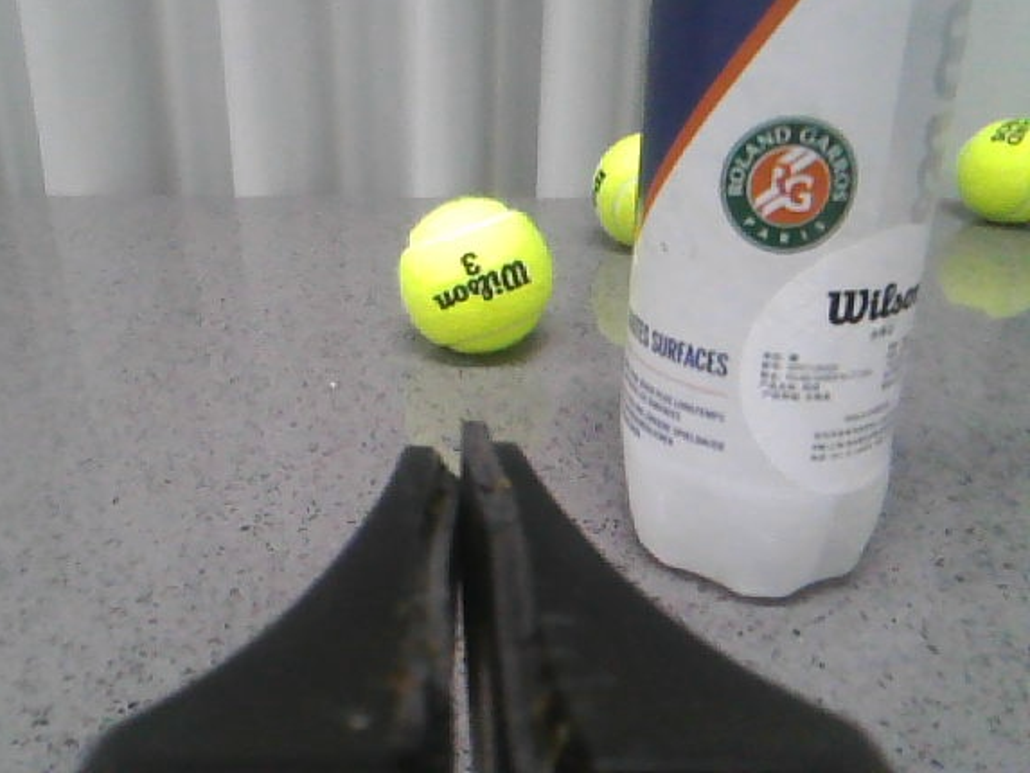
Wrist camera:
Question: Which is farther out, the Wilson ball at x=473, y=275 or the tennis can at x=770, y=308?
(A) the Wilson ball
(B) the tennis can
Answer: A

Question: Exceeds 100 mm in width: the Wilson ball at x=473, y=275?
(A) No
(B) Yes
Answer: A

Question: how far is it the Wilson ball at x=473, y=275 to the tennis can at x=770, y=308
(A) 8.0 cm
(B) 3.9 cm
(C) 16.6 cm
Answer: C

